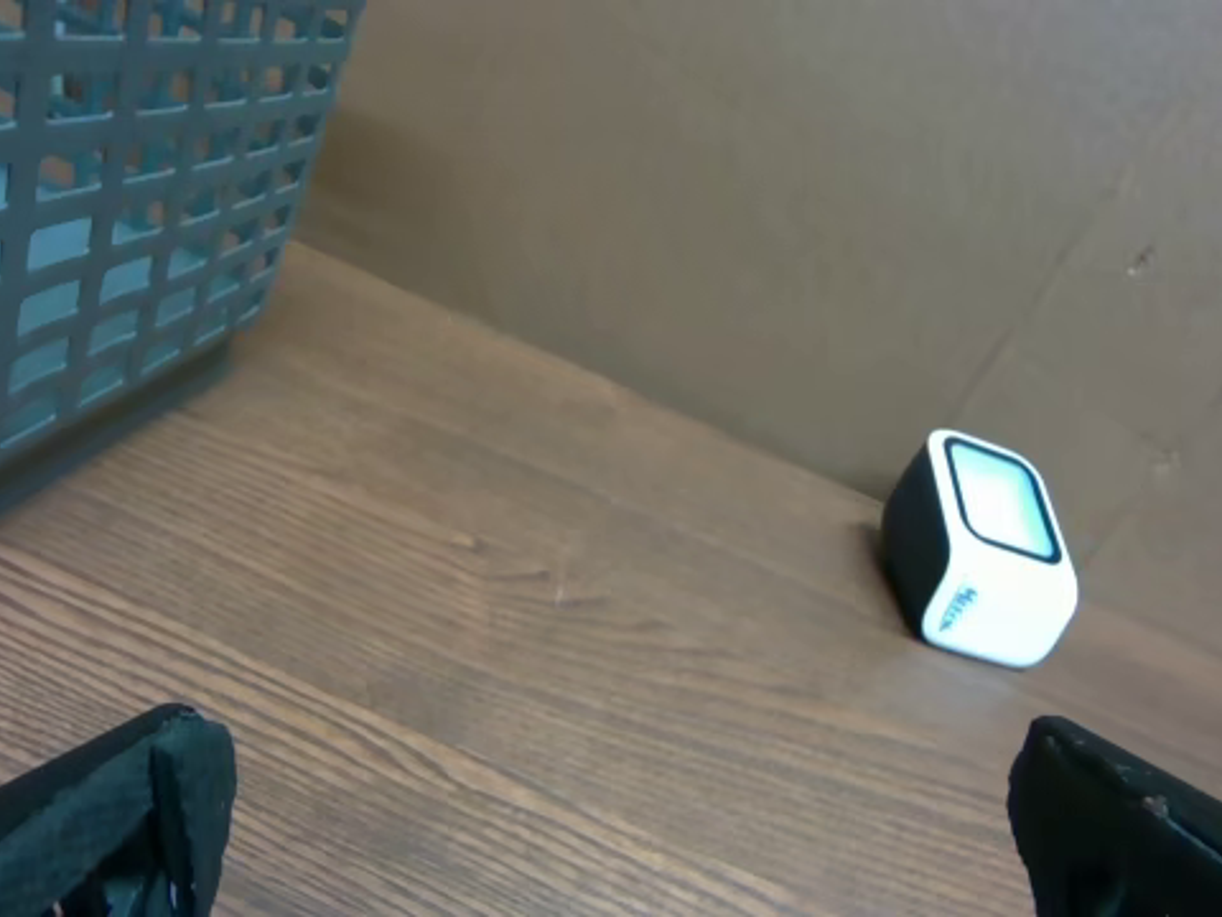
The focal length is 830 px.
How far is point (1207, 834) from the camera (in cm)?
6.7
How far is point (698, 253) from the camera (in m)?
0.592
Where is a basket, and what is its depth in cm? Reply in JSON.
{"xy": [59, 143], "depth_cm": 23.0}
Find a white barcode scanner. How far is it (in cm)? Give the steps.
Pixel: (976, 556)
Endpoints: (884, 515), (1075, 586)
Size in pixels = √((1075 - 884)² + (586 - 515)²) = 204 px
Actual size ≈ 11.9 cm
Distance = focal length × actual size / size in pixels = 830 × 11.9 / 204 = 48.4 cm
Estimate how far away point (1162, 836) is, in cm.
7.1
